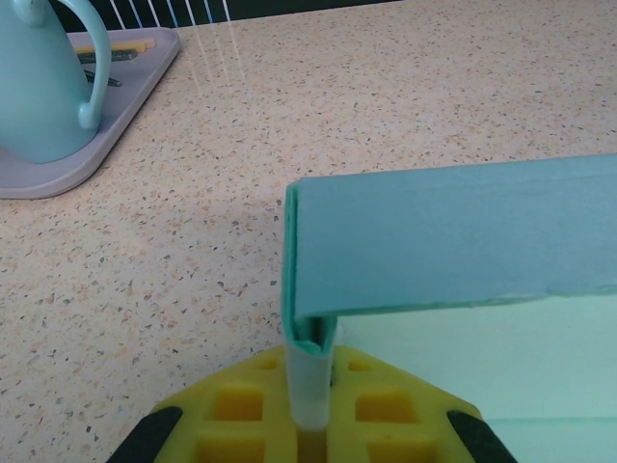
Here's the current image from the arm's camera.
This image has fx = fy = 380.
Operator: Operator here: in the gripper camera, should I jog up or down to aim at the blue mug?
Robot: Up.
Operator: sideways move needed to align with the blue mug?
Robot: Left 6.4 inches.
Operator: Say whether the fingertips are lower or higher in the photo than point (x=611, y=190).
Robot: Lower.
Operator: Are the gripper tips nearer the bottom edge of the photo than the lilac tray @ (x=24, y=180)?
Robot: Yes.
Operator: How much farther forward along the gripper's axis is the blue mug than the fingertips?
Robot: 6.5 inches.
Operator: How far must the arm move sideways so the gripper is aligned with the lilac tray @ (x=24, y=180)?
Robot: Left 7.4 inches.
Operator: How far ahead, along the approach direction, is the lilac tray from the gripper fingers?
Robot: 6.3 inches.
